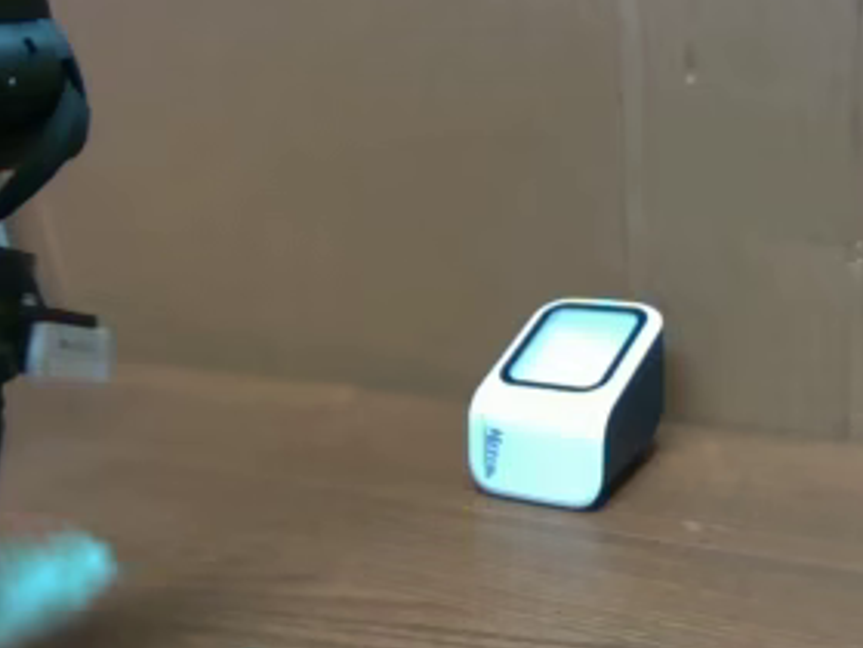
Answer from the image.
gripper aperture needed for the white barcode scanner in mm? 118 mm
